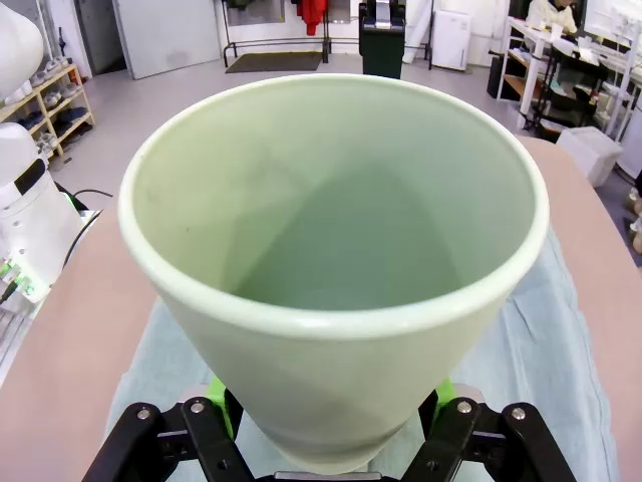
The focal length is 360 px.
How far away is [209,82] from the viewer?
300.6 cm

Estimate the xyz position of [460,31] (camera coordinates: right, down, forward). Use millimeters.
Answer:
(1350, -2138, 2910)

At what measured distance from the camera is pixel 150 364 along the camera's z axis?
215 millimetres

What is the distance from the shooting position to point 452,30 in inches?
115.01

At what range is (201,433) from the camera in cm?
8.3

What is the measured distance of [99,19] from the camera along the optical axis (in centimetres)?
350.3

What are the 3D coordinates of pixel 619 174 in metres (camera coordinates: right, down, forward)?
(2.142, -0.557, 1.951)

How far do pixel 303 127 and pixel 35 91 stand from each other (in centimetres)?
300.9

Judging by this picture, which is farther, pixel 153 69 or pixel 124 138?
pixel 153 69

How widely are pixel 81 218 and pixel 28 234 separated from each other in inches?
6.20

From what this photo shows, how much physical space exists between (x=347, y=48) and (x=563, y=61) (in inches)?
88.41

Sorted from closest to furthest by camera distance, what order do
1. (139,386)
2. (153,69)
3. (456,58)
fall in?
(139,386), (456,58), (153,69)

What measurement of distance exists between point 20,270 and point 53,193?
0.129m

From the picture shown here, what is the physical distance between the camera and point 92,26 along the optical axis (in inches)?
136.78

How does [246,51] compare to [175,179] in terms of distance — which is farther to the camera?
[246,51]

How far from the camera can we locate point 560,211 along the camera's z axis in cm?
34.0

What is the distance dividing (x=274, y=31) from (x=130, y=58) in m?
1.626

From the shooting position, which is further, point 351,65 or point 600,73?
point 351,65

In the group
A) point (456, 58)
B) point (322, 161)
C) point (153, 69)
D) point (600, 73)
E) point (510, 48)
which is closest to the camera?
point (322, 161)

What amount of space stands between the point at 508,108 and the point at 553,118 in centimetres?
52.0

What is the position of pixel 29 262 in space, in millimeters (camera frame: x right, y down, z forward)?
(-425, 16, 407)

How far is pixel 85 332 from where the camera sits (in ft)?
0.843

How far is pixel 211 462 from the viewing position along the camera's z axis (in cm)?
7.3
